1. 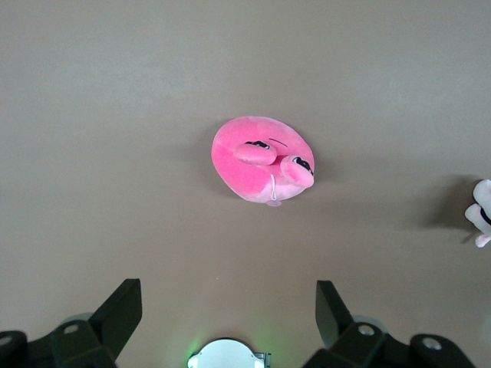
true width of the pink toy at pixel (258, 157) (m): 0.150
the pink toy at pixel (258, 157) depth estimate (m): 0.418
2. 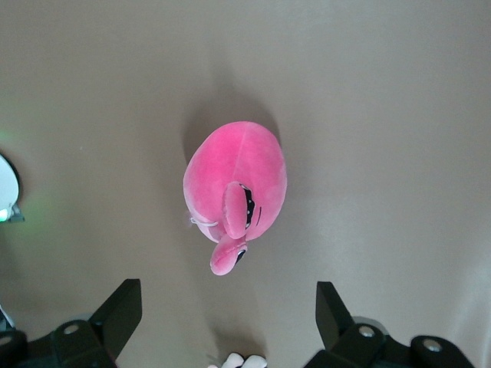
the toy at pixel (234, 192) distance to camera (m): 0.334
